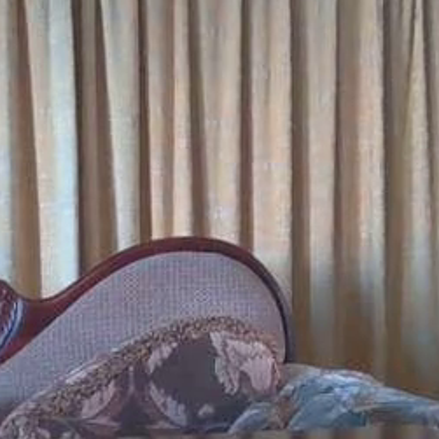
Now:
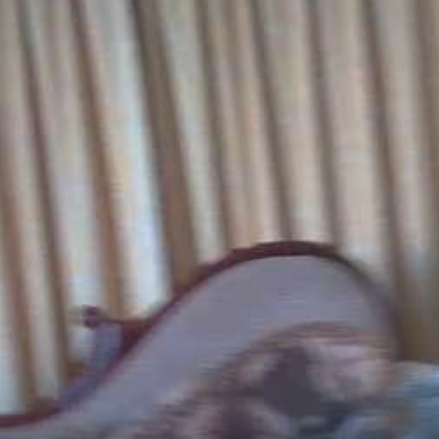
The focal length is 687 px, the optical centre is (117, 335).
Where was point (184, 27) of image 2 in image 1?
[121, 17]
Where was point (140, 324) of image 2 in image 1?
[48, 303]
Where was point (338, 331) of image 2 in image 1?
[238, 327]
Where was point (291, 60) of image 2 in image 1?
[220, 65]
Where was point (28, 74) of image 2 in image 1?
out of view
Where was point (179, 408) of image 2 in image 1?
[80, 387]
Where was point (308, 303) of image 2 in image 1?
[213, 298]
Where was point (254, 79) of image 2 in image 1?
[183, 79]
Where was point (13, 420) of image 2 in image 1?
out of view
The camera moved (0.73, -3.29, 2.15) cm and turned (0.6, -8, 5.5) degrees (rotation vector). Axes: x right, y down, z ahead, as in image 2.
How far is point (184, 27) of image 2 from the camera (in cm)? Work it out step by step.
Same point in image 1: (121, 17)
Lens distortion: small
With the camera's turn undone = (121, 17) rotated by (-0.6, 8, -5.5) degrees = (187, 20)
Parallax in y = 20 - 27 = -7 px, too small to triangulate
Depth: about 234.2 cm
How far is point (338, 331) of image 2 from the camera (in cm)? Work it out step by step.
Same point in image 1: (238, 327)
Lens distortion: small
With the camera's turn undone = (238, 327) rotated by (-0.6, 8, -5.5) degrees = (339, 317)
Parallax in y = 317 - 331 = -14 px
Pixels from centre = 317 - 335 = -18 px
Depth = (focal length * move down - pixels from centre * move ahead) / parallax = (687 * (-3.29) - (-18) * 2.15) / (-14) = (-2260.23 - (-38.7)) / (-14) = -2221.53 / (-14) = 158.7 cm
